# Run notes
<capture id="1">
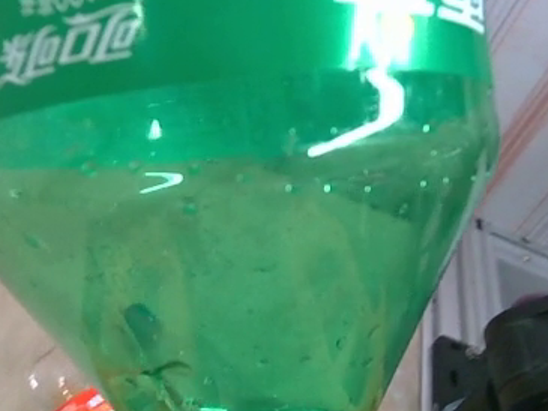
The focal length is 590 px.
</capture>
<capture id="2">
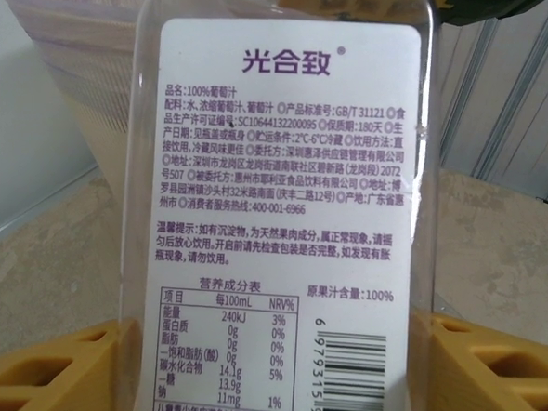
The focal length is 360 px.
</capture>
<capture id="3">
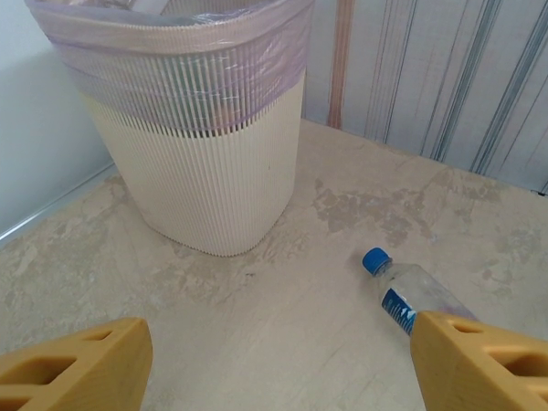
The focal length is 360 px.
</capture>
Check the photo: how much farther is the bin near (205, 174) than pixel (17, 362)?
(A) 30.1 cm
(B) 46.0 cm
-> A
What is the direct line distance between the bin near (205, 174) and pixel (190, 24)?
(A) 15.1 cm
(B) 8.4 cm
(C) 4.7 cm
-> A
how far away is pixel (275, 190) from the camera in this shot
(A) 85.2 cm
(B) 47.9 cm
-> B
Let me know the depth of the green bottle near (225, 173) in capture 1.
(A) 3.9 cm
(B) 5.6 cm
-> B
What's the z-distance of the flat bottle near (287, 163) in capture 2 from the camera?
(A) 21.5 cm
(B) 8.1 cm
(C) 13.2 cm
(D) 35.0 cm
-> B
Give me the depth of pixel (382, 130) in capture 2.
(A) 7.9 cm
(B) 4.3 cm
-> A
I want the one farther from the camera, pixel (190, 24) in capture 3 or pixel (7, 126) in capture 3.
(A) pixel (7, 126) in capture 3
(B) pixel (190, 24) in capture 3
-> A
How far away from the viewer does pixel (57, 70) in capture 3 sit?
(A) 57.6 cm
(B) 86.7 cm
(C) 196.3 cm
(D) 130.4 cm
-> A
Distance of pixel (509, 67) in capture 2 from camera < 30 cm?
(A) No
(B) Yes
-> A
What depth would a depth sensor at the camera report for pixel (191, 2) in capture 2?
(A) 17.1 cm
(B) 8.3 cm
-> B
